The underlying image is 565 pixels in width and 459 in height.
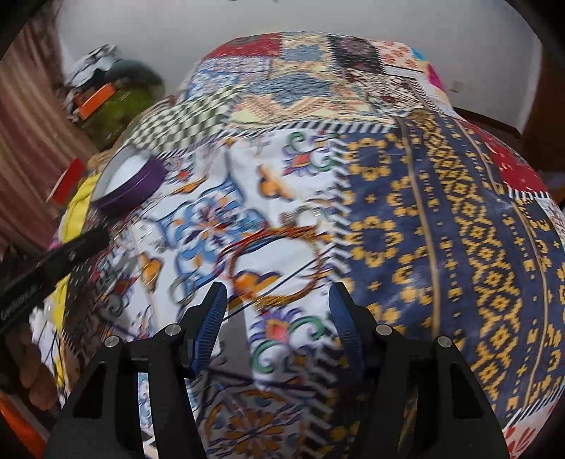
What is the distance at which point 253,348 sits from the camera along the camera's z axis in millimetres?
118

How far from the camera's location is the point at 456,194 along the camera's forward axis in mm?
112

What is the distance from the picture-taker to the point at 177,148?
245 mm

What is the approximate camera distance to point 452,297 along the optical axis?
0.262 feet

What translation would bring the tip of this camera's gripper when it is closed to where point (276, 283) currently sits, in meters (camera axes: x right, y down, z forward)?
(-0.001, -0.005, 0.009)

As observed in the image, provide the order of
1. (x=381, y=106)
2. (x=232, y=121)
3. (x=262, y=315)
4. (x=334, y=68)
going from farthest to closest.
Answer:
(x=334, y=68), (x=381, y=106), (x=232, y=121), (x=262, y=315)

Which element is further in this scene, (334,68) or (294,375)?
(334,68)

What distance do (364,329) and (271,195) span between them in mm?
127

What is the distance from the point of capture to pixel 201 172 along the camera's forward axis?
0.215 m

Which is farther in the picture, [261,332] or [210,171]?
[210,171]

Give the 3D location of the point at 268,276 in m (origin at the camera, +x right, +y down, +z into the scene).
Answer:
(-0.005, 0.028, 0.141)

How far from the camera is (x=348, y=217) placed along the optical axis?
6.25 inches

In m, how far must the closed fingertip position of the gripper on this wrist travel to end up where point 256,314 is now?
0.019

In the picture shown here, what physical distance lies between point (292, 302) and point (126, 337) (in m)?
0.132

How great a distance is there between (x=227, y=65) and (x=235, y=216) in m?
0.536

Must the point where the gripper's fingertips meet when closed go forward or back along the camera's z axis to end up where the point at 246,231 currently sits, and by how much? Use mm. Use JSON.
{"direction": "forward", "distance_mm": 36}

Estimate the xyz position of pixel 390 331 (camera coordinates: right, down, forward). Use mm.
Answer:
(45, 38, 70)

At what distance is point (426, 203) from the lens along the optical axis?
0.131m

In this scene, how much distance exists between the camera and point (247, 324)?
12.5 cm

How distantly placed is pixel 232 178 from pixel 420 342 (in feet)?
0.597

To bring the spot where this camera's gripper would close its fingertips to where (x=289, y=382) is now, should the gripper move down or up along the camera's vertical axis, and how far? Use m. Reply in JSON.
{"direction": "down", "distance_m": 0.049}

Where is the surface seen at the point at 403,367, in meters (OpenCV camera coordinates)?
(0.041, 0.043, 0.052)

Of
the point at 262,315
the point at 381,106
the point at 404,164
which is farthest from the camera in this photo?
the point at 381,106

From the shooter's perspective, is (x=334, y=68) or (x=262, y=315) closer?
(x=262, y=315)

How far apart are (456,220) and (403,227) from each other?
0.133ft

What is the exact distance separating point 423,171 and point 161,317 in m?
0.237

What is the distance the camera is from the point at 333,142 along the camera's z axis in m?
0.174
